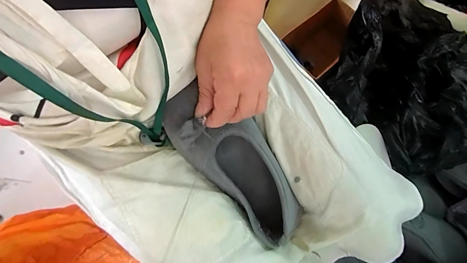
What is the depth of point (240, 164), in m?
0.32
